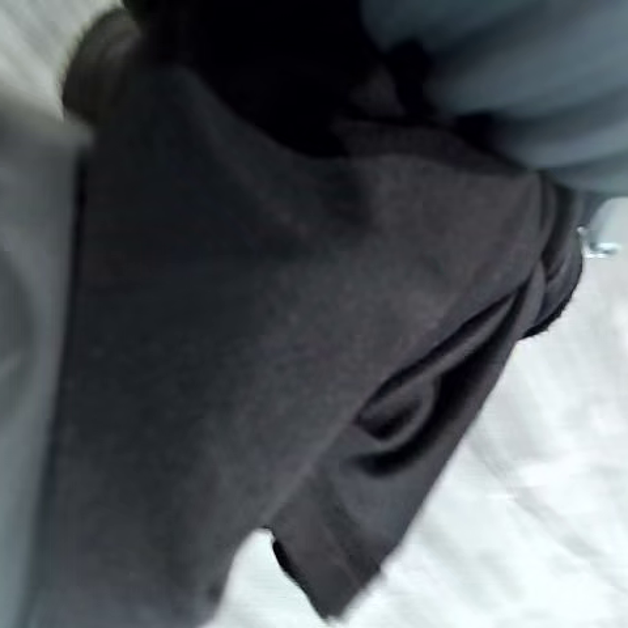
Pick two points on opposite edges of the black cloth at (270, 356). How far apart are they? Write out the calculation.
True size ≈ 8.1 cm
Edge pixels: (70, 333), (495, 383)
Apparent size = √((495 - 70)² + (383 - 333)²) = 428 px
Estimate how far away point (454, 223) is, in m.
0.066
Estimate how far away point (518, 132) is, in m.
0.066
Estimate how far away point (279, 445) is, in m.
0.060
